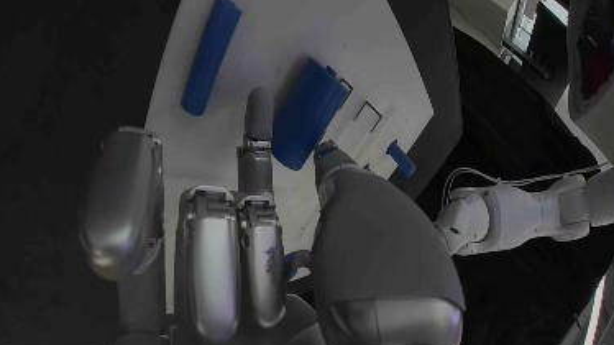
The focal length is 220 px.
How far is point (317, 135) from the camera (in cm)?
14.8
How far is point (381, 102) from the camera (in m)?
0.225
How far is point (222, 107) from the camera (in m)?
0.135
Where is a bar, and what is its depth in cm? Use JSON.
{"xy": [209, 76], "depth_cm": 10.5}
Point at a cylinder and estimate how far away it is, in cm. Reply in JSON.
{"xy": [304, 114], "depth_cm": 14.1}
